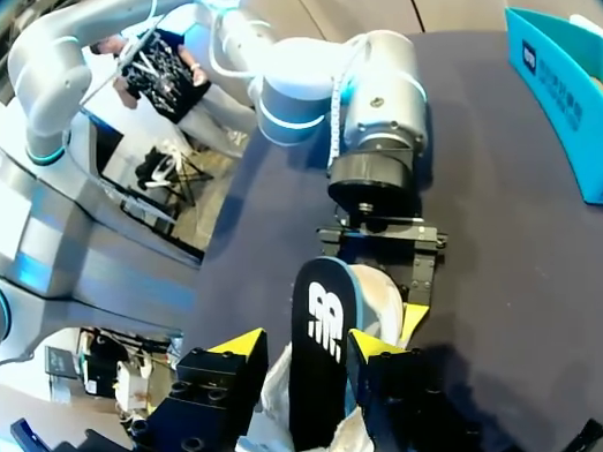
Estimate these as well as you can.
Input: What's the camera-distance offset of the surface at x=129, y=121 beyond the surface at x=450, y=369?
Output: 179.7 centimetres
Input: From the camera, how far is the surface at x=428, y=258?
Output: 20.0 centimetres
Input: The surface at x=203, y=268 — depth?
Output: 44.2 centimetres
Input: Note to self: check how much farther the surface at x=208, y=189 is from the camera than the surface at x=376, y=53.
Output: 195.0 centimetres
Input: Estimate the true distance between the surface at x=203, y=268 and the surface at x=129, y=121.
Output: 258.9 centimetres
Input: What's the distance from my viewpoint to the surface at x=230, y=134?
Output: 160.1 centimetres
